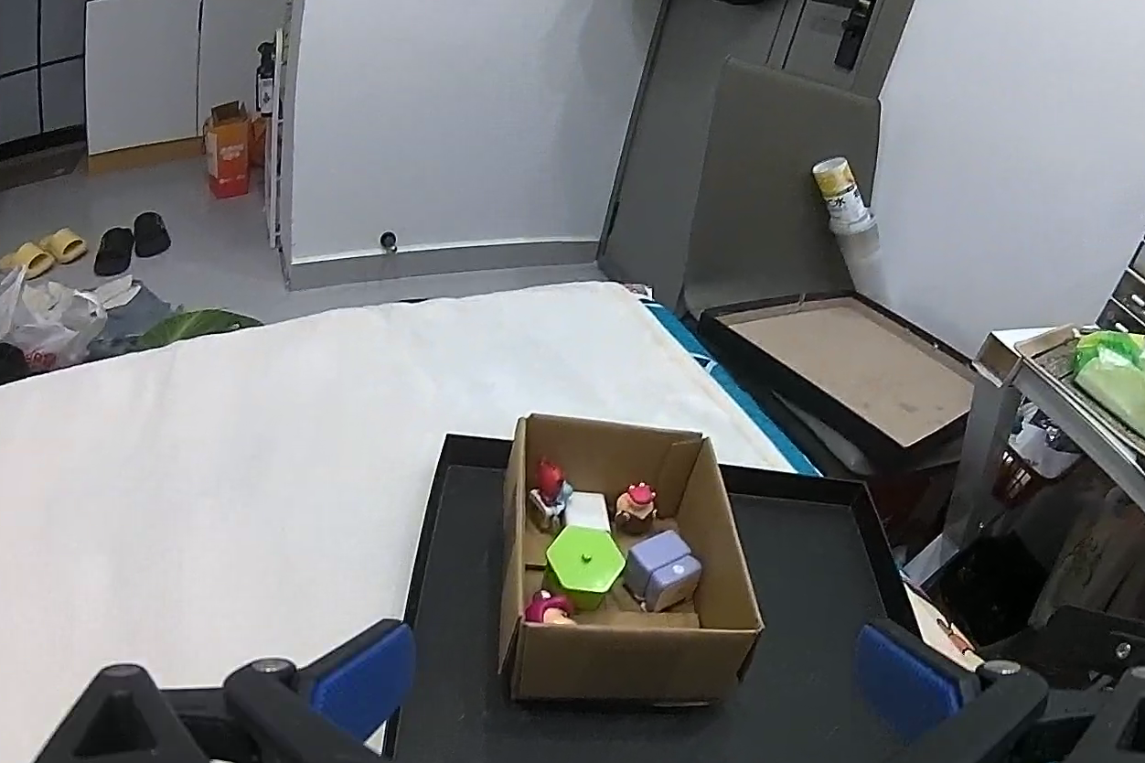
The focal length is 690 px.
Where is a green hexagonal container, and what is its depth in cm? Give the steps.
Position in the image: (585, 563)
Endpoints: (550, 543), (614, 583)
Apparent size = sqrt((614 - 550)^2 + (583 - 543)^2) = 75 px
Real size: about 5.4 cm
Distance from the camera = focal length * real size / apparent size = 690 * 5.4 / 75 = 49.7 cm
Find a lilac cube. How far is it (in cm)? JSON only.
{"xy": [664, 572], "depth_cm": 51.0}
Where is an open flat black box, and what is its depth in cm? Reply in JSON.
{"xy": [848, 366], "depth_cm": 97.9}
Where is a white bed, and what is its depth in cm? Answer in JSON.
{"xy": [187, 475], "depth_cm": 52.8}
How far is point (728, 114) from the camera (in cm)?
93.7
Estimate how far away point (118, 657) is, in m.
0.39
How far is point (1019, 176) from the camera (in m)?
0.91
